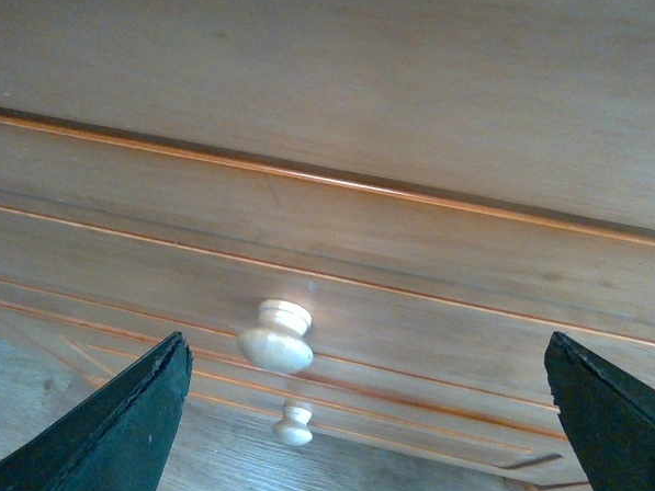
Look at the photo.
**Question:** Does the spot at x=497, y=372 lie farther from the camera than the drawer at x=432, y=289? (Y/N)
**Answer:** Y.

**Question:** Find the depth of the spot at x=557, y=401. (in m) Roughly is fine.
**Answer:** About 0.09 m from the camera.

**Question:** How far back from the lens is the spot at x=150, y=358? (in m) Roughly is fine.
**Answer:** I'd say 0.09 m.

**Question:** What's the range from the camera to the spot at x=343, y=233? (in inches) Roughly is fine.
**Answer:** About 4 in.

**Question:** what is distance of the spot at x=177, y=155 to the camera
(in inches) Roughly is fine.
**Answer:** About 4 in from the camera.

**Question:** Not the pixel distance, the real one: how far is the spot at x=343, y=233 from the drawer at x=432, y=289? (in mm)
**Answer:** roughly 31 mm

